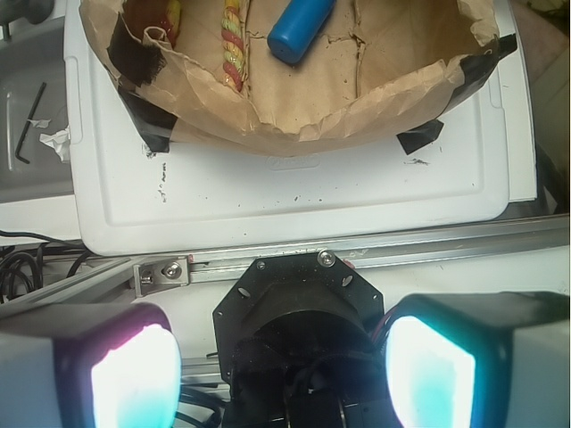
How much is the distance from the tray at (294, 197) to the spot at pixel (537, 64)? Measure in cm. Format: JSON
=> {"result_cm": 33.9}
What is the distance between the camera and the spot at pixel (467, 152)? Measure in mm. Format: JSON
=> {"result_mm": 270}
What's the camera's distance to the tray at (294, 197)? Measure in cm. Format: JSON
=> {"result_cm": 27.6}
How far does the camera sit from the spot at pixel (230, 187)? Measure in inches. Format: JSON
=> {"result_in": 11.0}
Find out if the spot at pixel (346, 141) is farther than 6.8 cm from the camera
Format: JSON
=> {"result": true}
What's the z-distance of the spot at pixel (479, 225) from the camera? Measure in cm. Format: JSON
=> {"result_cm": 27.0}
